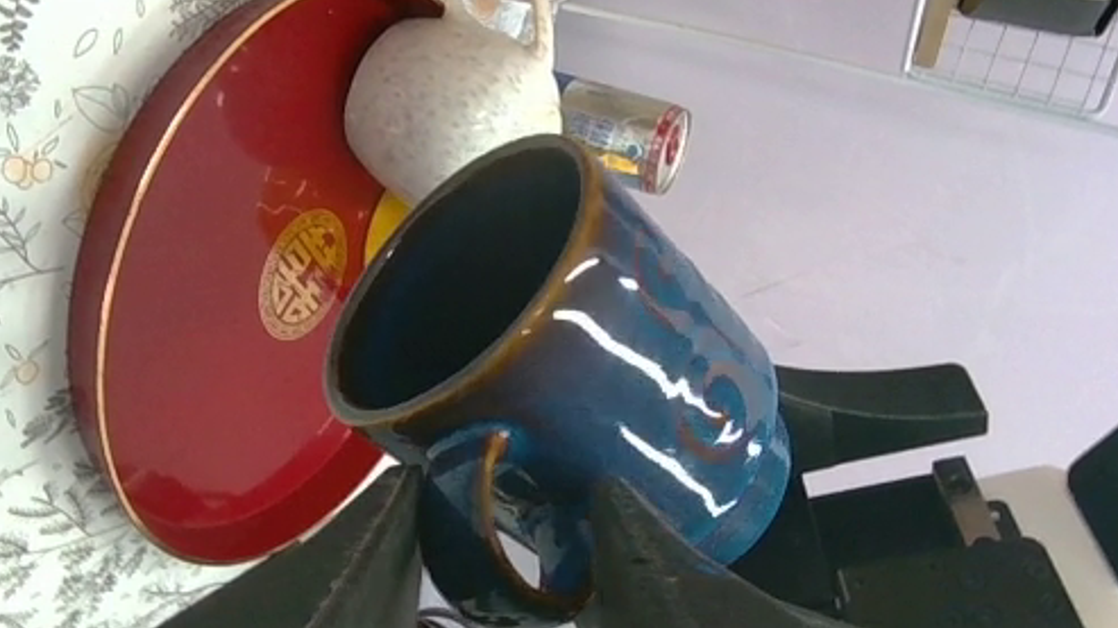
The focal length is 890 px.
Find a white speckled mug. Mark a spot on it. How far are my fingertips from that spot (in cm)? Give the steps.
Where the fingertips would meet: at (504, 490), depth: about 14.9 cm
White speckled mug: at (447, 89), depth: about 40.4 cm
Ahead = object depth - fingertip depth = 40.4 - 14.9 = 25.5 cm
Right of the fingertips: about -2.8 cm
Down from the fingertips: about -15.1 cm
Straight-line distance = sqrt(ahead^2 + right^2 + down^2) = sqrt(25.5^2 + (-2.8)^2 + (-15.1)^2) = 29.8 cm
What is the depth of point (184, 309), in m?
0.388
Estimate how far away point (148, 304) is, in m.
0.366
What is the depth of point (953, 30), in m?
0.369
